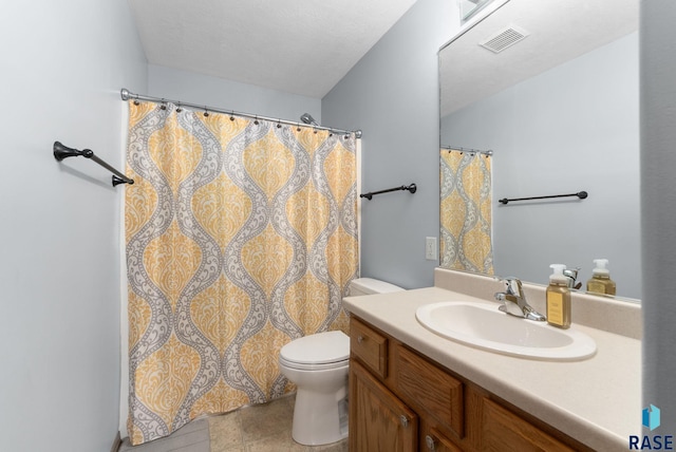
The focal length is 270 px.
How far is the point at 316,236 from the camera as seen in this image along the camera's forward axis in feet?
6.51

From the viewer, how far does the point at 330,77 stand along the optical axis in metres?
2.33

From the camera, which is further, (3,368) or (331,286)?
(331,286)

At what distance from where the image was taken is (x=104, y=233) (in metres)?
1.27

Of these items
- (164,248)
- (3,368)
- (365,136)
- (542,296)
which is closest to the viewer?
(3,368)

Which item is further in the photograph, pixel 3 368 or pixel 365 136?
pixel 365 136

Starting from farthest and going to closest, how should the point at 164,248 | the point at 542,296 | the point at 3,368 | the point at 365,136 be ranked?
the point at 365,136, the point at 164,248, the point at 542,296, the point at 3,368

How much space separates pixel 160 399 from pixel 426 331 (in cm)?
157

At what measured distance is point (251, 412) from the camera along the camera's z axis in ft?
5.66

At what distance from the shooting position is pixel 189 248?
1.63 meters

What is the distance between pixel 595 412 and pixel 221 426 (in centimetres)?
180

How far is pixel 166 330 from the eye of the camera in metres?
1.56

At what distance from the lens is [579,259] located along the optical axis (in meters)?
0.89

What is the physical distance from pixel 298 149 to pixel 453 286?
52.7 inches

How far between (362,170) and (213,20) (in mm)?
1335

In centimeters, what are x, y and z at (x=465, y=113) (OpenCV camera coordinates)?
(60, -53, 129)

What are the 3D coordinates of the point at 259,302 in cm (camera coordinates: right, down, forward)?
(-52, 51, 182)

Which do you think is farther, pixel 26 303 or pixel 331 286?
pixel 331 286

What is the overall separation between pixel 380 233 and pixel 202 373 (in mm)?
1416

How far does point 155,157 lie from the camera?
1572mm

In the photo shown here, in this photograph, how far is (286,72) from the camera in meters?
2.25

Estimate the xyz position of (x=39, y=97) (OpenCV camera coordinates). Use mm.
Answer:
(-817, -352, 752)

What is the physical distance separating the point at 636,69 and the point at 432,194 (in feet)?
2.71
